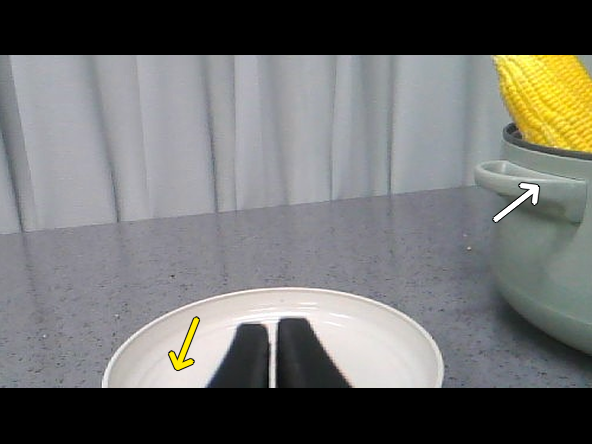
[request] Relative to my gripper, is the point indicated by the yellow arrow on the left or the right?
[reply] left
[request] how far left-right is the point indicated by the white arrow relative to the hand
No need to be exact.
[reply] 15 cm to the right
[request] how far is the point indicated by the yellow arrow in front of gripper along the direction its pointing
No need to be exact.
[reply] 21 cm
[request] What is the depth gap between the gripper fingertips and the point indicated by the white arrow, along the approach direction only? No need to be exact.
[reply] 21 cm
